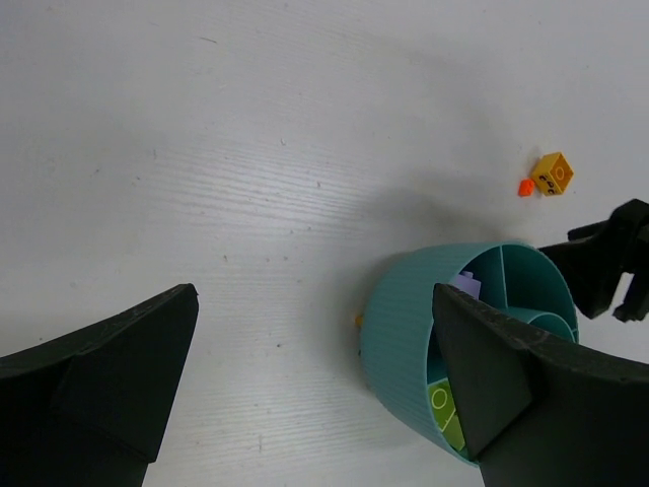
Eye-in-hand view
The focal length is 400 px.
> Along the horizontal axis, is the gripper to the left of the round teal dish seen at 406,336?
Yep
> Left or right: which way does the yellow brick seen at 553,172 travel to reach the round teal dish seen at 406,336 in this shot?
Left
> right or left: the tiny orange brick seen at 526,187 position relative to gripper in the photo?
Right
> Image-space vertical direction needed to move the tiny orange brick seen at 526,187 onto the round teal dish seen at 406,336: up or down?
Down
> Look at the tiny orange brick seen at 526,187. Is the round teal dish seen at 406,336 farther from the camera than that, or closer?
Closer
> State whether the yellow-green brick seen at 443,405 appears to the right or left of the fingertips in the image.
Right
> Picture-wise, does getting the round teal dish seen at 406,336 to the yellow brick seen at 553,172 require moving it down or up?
Up
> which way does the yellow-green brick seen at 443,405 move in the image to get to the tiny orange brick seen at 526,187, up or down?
Up
